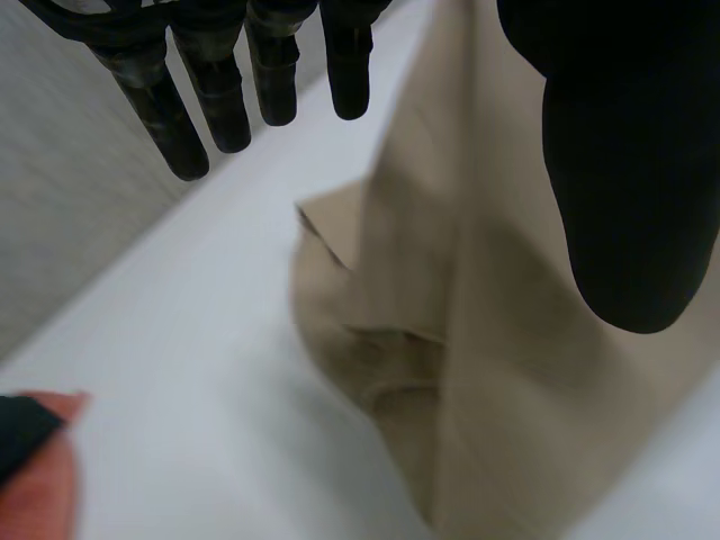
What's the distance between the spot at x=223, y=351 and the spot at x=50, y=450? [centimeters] 13.8
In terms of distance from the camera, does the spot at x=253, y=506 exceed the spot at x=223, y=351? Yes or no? no
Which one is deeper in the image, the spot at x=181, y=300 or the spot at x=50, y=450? spot at x=181, y=300
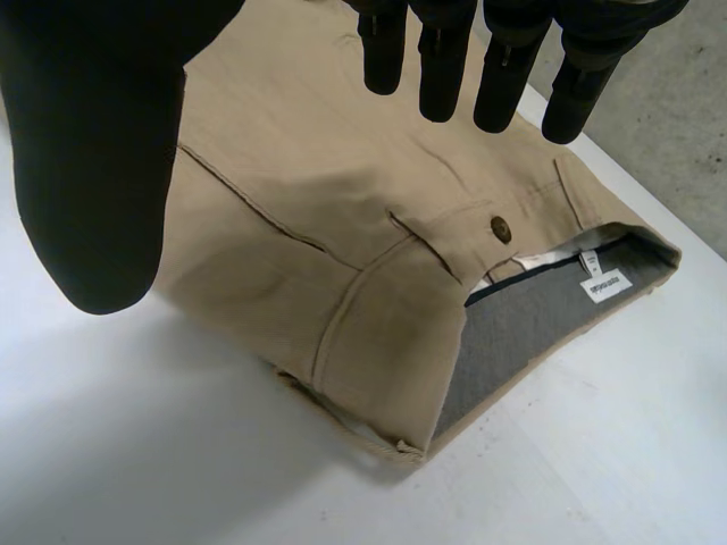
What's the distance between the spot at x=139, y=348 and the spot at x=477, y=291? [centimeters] 16.9
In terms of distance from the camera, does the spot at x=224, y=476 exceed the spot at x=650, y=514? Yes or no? no
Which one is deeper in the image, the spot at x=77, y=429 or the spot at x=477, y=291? spot at x=477, y=291
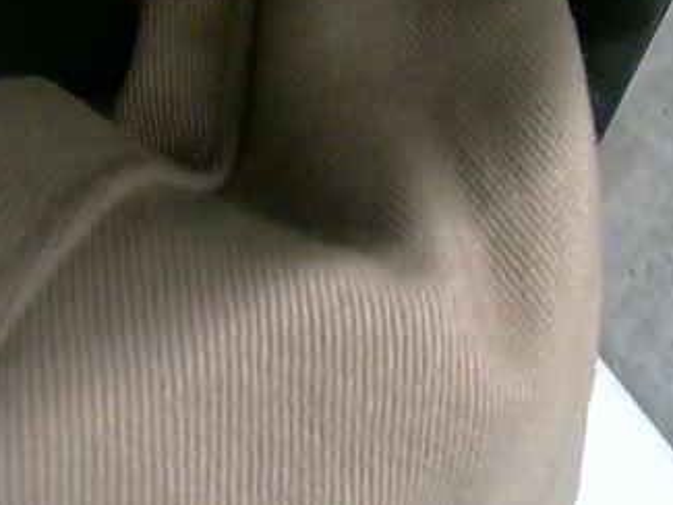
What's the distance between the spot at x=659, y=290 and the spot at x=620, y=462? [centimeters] 20.2
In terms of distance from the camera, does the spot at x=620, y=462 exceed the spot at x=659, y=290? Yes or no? no
